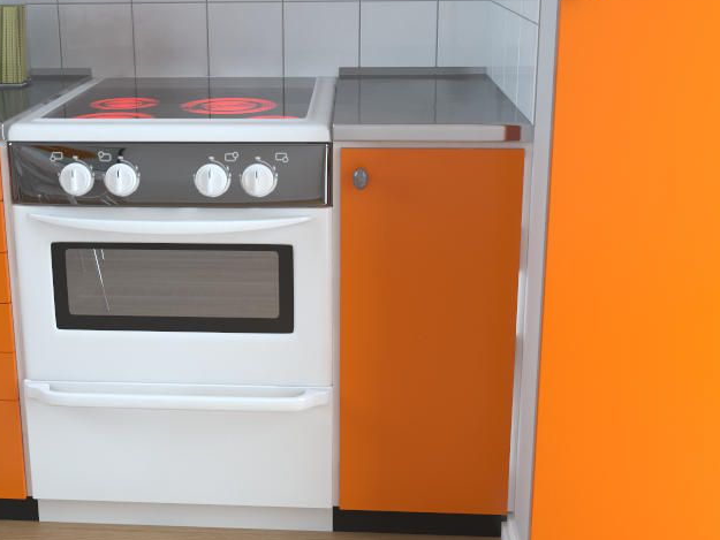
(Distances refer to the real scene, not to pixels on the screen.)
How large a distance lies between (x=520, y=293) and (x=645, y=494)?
1.37 ft

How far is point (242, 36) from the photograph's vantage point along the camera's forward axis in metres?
2.46

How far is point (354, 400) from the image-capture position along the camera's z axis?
2035 mm

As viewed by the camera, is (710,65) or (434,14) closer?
(710,65)

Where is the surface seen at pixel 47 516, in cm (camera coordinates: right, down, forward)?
(-66, 52, 216)

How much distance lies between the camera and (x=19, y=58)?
2270 mm

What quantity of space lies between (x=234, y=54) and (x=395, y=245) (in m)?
0.82

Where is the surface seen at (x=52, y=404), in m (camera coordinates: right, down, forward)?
(-0.60, 0.27, 1.99)

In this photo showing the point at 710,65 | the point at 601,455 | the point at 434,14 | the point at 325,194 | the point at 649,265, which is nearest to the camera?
the point at 710,65

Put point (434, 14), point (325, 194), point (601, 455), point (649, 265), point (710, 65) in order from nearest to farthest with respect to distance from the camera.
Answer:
point (710, 65) → point (649, 265) → point (601, 455) → point (325, 194) → point (434, 14)

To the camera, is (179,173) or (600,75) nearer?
(600,75)

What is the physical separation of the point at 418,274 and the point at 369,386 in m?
0.25

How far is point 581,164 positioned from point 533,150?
0.26m

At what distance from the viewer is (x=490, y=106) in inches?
80.1

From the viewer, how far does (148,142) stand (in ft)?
6.16

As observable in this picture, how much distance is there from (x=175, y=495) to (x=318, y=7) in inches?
46.5

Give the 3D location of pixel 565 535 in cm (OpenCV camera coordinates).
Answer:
(35, 45, 183)

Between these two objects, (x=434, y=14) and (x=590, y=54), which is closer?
(x=590, y=54)

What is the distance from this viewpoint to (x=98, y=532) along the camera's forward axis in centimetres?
213

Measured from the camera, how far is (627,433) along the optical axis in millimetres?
1761

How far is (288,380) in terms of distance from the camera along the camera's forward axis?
2.02 meters

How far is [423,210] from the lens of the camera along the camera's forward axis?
1.91 m

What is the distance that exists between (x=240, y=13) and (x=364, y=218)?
80 centimetres
